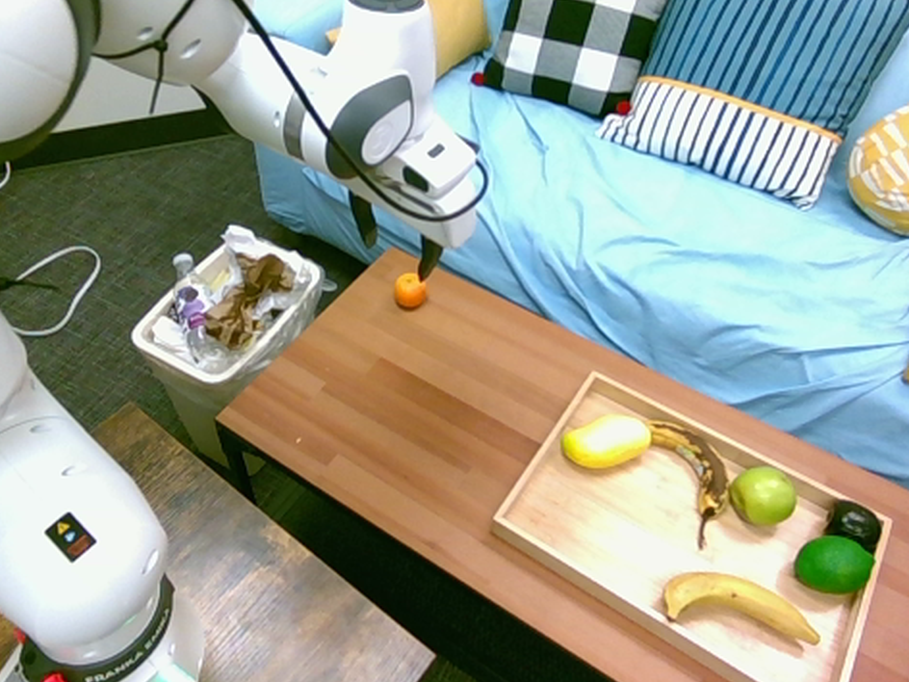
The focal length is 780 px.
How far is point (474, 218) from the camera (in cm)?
83.8
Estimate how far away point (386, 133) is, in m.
0.69
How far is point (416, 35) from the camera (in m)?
0.69
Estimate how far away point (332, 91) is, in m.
0.67
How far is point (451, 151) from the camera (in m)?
0.79
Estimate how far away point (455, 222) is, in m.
0.81
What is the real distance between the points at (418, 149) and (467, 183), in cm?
6.4
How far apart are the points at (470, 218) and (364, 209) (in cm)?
16.0
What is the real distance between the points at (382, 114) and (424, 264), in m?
0.29
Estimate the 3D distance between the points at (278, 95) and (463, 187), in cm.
22.0
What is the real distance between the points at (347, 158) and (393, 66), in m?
0.09
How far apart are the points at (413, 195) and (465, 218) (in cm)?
6.3
